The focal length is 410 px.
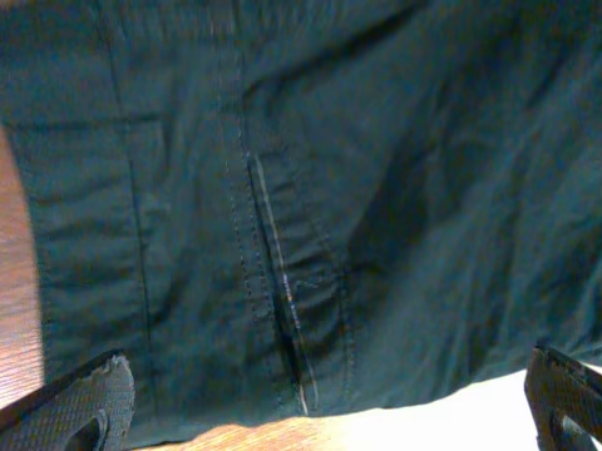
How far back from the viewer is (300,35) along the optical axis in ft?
0.718

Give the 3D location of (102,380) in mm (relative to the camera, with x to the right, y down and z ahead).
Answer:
(-41, 32, 86)

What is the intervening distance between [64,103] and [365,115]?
15.1cm

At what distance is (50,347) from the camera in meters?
0.203

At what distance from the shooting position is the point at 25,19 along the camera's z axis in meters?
0.188

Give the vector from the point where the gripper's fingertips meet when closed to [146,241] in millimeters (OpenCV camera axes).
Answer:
(-83, -26, 114)

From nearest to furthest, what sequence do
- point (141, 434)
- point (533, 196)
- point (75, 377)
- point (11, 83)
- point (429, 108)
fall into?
point (75, 377), point (11, 83), point (141, 434), point (429, 108), point (533, 196)

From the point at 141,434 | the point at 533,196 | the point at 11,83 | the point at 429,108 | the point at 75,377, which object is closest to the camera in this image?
the point at 75,377

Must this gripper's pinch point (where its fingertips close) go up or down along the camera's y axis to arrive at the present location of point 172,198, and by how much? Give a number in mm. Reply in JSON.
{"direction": "up", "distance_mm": 48}

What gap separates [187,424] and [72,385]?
0.527ft

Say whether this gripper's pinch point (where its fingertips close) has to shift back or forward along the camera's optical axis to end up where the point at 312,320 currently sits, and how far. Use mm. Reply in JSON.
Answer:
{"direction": "forward", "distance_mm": 138}

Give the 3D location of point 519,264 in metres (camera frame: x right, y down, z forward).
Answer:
(0.152, 0.027, 0.271)

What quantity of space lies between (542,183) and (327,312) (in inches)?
6.90

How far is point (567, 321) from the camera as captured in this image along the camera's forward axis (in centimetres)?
27.4

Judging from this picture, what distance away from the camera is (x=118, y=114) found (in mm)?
201

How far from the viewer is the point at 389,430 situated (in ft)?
0.845

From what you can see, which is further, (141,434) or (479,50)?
(479,50)

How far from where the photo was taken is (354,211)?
0.236 metres

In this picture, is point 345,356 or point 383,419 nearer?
point 345,356

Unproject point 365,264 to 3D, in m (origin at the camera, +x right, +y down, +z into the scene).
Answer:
(0.039, 0.024, 0.241)

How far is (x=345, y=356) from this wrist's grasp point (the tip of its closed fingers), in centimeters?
14.6

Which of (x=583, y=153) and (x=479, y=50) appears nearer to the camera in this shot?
(x=479, y=50)

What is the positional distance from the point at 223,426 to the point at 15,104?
189 mm

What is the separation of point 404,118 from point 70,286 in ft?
0.652

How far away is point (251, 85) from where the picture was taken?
215mm

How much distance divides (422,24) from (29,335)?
10.43 inches

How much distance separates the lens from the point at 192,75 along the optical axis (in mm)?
207
